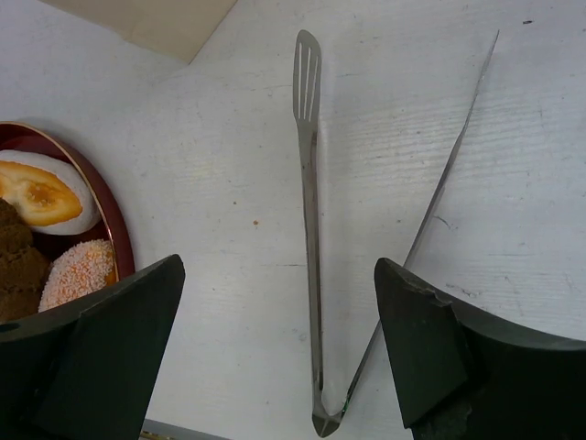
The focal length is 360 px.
Operator: Tell me if the loaf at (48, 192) is on the right or left side of the gripper as shown in the photo.
Robot: left
Operator: Right or left — which way should the gripper go to back away from the plate at (19, 137)?
Robot: right
